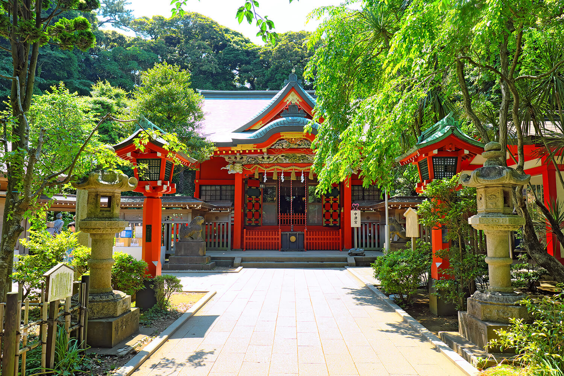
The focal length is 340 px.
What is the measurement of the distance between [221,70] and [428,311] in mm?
29081

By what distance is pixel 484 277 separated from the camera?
17.7 feet

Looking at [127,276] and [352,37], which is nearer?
[127,276]

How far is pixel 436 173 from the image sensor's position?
21.2ft

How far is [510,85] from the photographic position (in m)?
5.14

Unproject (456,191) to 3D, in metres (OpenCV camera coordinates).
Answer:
(2.77, 0.06, 5.41)

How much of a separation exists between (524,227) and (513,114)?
1875 mm

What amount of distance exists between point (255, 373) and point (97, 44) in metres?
33.1

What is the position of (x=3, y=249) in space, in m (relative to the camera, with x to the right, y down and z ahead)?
(-3.31, 0.73, 4.04)

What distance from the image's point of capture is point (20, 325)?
9.71 ft

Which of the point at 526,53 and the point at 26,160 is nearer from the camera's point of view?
the point at 26,160

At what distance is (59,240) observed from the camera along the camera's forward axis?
199 inches

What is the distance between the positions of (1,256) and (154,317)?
8.00ft

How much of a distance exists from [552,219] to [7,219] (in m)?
8.48

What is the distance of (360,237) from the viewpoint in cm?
1467

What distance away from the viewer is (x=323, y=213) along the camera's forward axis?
15.7 meters

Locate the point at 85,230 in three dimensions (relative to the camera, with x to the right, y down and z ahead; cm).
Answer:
(-265, 57, 458)

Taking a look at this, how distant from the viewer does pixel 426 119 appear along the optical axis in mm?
9086

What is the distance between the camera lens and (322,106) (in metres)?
8.12

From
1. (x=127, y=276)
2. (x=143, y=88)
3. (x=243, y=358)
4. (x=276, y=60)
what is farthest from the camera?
(x=276, y=60)

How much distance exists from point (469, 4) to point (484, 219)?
2530mm

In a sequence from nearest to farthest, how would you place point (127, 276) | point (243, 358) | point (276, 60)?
1. point (243, 358)
2. point (127, 276)
3. point (276, 60)

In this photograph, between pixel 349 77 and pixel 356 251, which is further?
pixel 356 251
